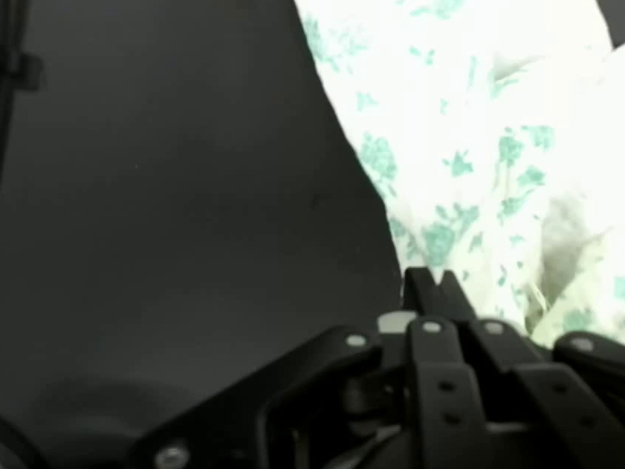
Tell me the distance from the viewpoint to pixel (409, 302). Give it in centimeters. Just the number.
15.5

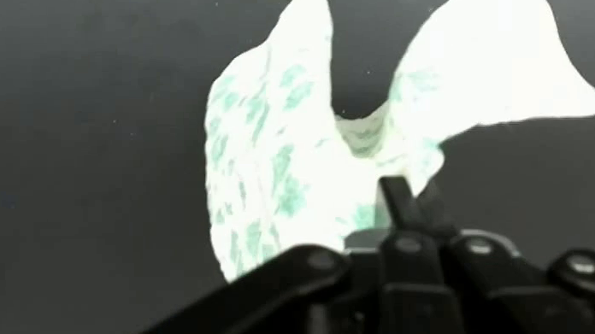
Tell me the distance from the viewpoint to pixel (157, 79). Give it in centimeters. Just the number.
41.1

